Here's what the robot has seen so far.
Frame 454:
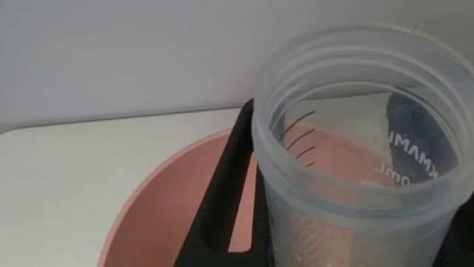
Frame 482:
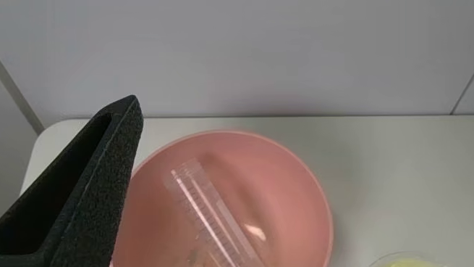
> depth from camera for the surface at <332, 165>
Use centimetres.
42.6 centimetres
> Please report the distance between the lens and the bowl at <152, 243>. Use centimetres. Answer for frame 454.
22.8 centimetres
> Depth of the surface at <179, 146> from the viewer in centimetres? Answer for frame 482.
35.5 centimetres
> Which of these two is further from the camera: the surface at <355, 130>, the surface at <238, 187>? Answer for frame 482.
The surface at <355, 130>
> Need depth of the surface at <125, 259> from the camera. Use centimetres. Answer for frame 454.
21.0 centimetres
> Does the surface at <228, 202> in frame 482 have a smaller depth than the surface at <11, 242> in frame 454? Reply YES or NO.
NO
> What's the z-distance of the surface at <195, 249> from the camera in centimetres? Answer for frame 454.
8.0 centimetres
